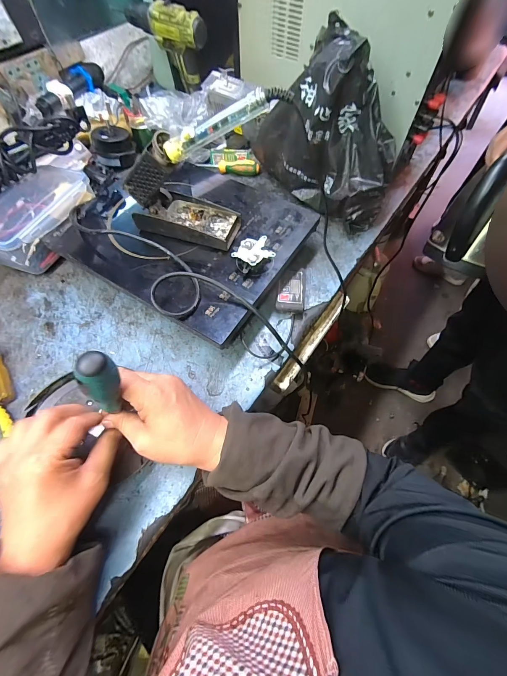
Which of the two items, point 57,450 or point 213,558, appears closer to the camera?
point 57,450

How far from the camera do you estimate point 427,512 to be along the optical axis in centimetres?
25.4

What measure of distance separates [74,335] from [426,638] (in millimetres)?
520

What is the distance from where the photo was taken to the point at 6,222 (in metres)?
0.539

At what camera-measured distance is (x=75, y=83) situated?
0.675 meters

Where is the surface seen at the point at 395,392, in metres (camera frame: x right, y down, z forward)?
(0.597, 0.227, 1.242)

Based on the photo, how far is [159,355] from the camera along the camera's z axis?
0.454 meters

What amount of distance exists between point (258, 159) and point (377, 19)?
0.931ft

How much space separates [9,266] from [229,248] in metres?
0.405

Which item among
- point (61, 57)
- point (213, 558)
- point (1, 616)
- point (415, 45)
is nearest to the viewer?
point (1, 616)

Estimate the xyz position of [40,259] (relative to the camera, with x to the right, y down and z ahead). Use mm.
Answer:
(-371, -136, 513)

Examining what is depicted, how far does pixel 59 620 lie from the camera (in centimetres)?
25.7

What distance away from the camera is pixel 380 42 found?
19.01 inches

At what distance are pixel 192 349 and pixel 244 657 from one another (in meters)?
0.336

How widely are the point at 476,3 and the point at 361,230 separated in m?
0.815

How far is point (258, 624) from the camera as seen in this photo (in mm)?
237

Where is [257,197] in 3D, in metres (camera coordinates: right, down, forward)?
(0.008, -0.255, 0.536)

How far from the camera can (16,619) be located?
0.230 m

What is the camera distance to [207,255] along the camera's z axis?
0.475m

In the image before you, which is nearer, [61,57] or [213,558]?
[213,558]

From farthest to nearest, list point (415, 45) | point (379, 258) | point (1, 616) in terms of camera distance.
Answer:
1. point (379, 258)
2. point (415, 45)
3. point (1, 616)

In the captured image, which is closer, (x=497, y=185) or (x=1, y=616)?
(x=1, y=616)

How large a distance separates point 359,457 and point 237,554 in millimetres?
198
